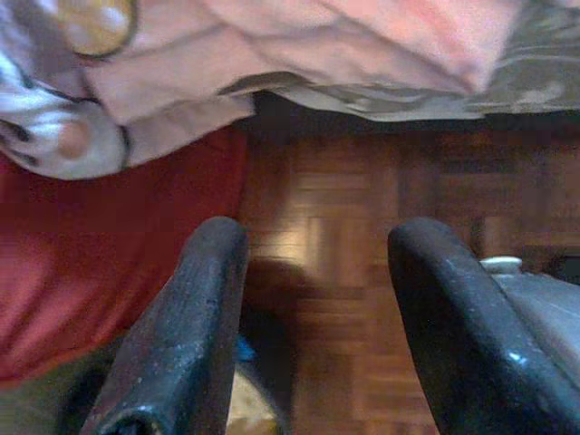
Along the optical axis, the spot at (16, 160) is offset behind the spot at (245, 254) by 16.8 cm.
Between the wood floor @ (362, 236) and the spot at (510, 312), the one that comes first in depth is the spot at (510, 312).
From the viewpoint of this photo, the spot at (152, 65) is 26.7 cm away.
Seen from the camera, the spot at (87, 215) lies at a depth of 34.7 cm.
Between the spot at (367, 421) and the spot at (2, 286), the one that lies farther from the camera is the spot at (367, 421).
The vector from the spot at (16, 160) to the wood floor @ (362, 236) has a length of 53.2 cm.
